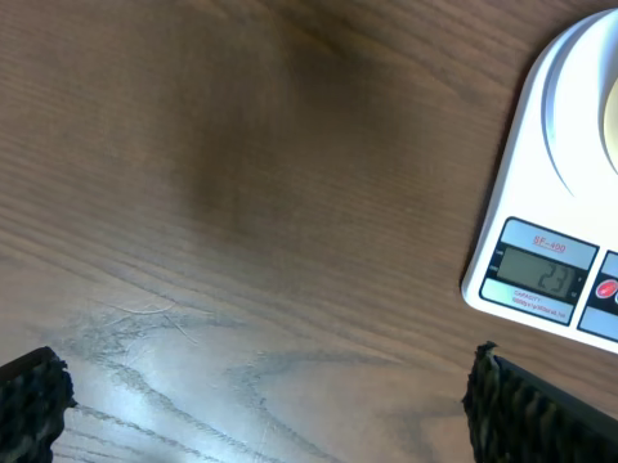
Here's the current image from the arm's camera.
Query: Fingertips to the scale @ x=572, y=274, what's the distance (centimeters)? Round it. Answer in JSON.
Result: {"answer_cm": 26}
